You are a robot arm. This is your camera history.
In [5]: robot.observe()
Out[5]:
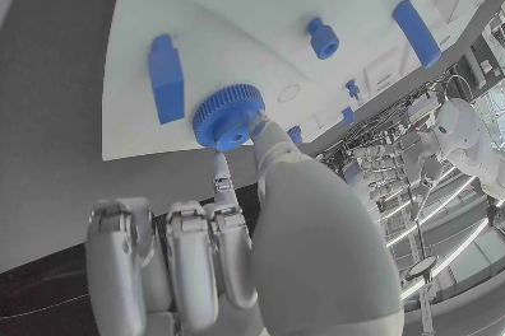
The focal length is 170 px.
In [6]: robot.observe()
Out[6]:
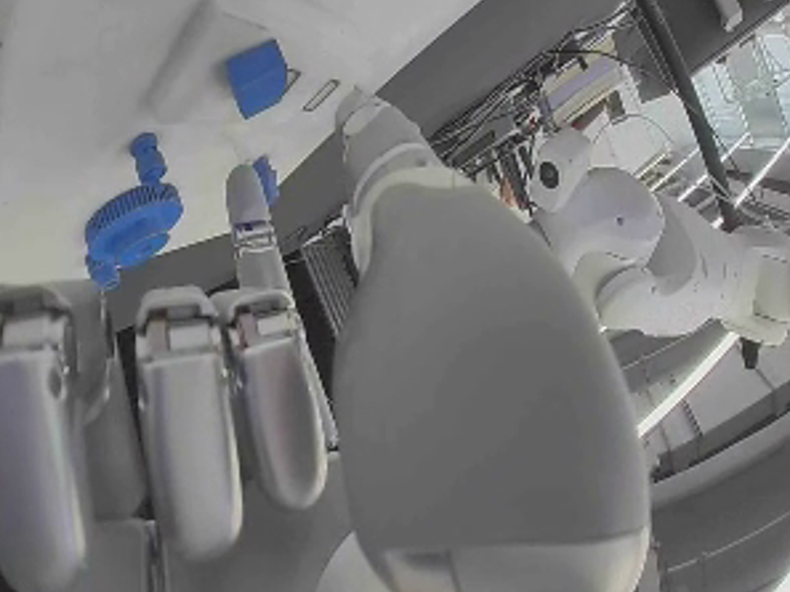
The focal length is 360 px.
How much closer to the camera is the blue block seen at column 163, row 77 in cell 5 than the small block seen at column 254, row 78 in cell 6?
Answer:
2.9 inches
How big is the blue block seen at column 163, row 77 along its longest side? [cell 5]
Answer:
1.3 inches
